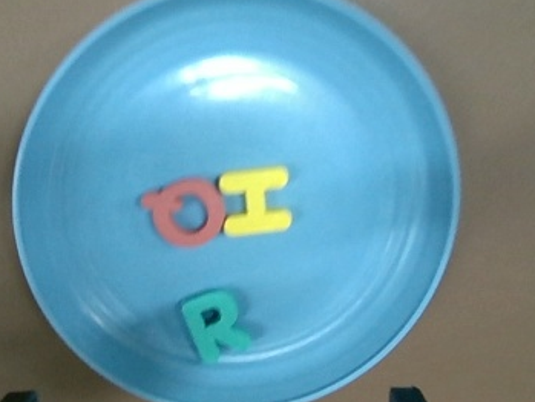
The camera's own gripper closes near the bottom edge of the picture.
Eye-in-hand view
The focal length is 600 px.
| the blue plate @ (218, 79) observed depth | 268 millimetres. |
